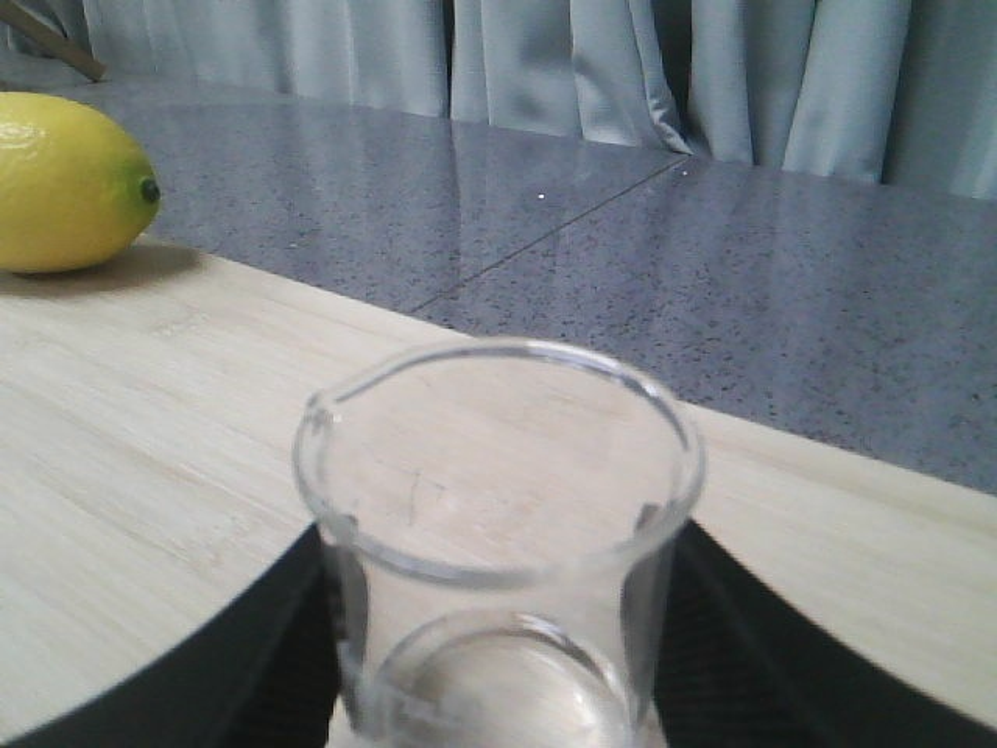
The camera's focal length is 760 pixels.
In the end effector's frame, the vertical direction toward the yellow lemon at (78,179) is up.
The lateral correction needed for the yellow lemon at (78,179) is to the left.
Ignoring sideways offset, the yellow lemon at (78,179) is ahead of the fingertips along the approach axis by 0.161m.
